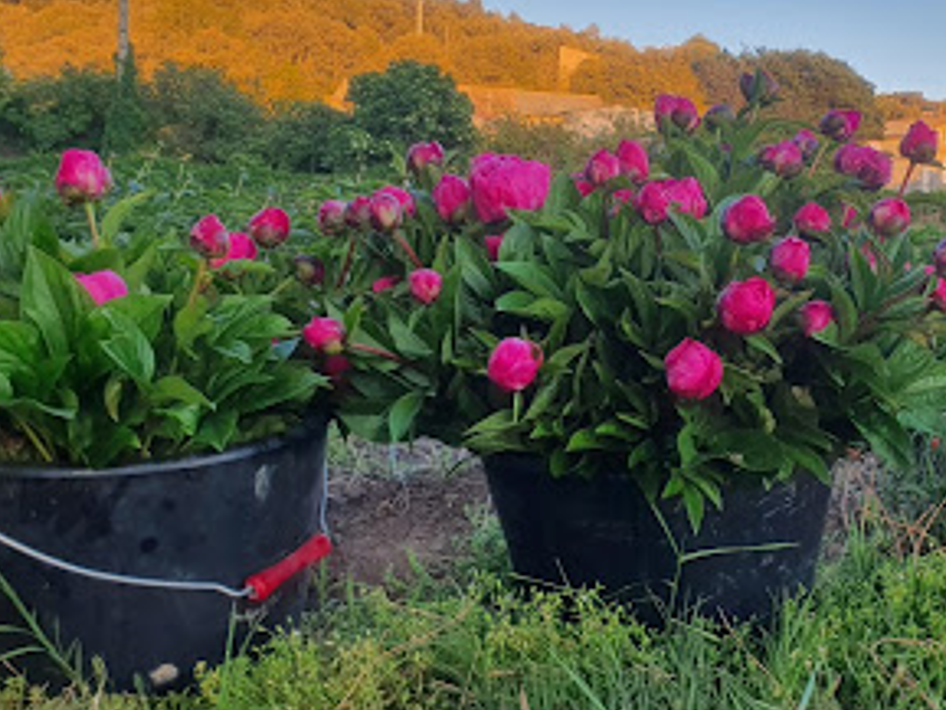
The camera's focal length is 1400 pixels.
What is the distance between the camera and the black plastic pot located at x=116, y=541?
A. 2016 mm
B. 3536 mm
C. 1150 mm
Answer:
C.
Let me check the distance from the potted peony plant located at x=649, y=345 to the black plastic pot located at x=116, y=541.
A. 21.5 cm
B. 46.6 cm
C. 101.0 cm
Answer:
B.
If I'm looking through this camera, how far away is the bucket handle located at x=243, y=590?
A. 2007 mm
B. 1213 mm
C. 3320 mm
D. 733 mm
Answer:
B.
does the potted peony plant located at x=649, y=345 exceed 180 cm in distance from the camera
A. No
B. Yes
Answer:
A.
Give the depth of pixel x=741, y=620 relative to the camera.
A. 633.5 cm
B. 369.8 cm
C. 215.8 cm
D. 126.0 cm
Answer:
D.
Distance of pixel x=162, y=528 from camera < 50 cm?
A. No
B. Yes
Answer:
A.
